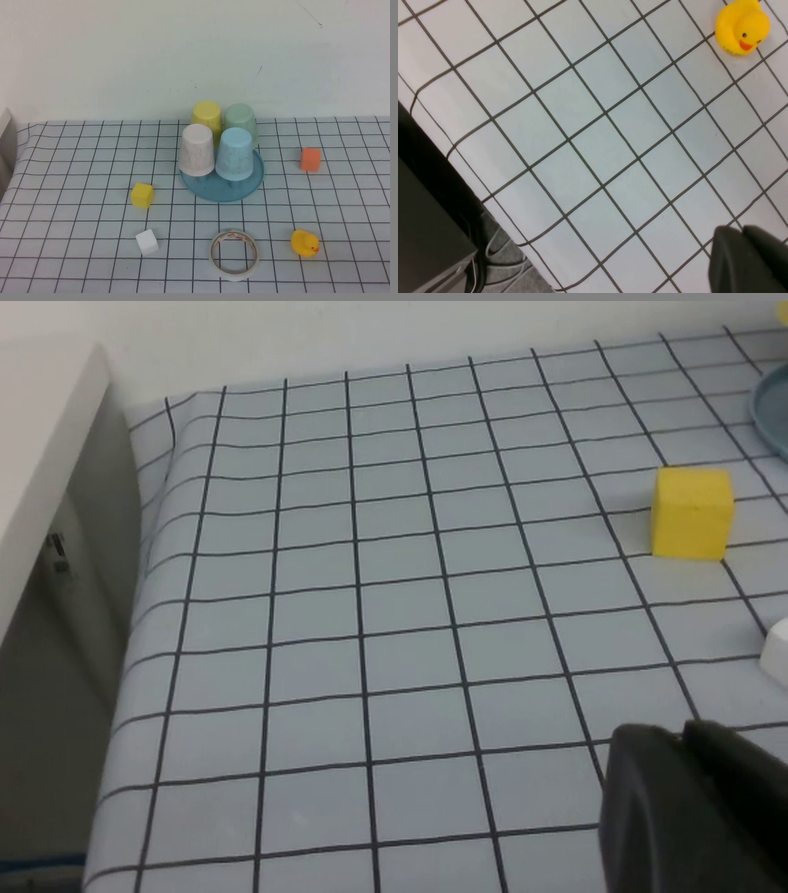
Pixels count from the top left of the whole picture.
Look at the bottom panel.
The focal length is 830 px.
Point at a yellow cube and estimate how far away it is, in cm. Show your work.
Pixel: (691, 511)
Edge pixels: (690, 559), (694, 467)
Size in the image = sqrt((694 - 690)^2 + (559 - 467)^2) = 92 px
Actual size: about 5.1 cm
Distance from the camera = focal length * actual size / size in the image = 830 * 5.1 / 92 = 46.0 cm
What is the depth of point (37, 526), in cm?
51.7
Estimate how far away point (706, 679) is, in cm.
40.2
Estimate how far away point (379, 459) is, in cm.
59.1
